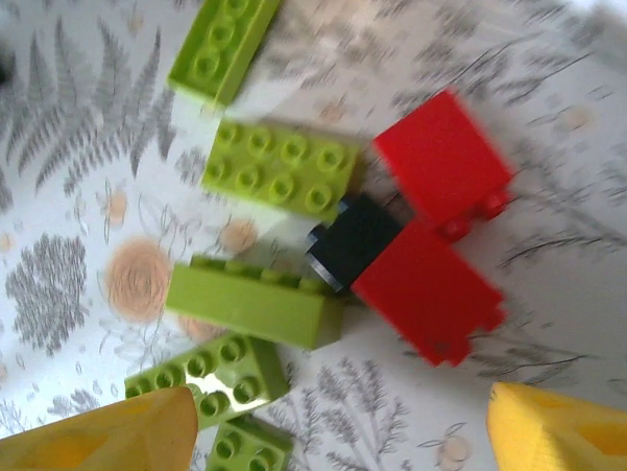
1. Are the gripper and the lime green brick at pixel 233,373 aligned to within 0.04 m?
no
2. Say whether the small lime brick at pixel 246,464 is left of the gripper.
yes
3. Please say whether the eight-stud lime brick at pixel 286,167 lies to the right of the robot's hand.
no
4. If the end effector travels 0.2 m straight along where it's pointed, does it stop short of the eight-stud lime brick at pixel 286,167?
no
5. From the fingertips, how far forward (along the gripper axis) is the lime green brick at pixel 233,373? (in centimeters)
5.6 cm
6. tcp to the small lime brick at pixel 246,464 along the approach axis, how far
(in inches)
1.6 in
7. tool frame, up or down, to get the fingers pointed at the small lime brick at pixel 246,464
down
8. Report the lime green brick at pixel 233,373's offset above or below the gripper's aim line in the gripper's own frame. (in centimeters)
4.0 cm down
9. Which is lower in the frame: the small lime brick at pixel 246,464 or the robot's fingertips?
the small lime brick at pixel 246,464
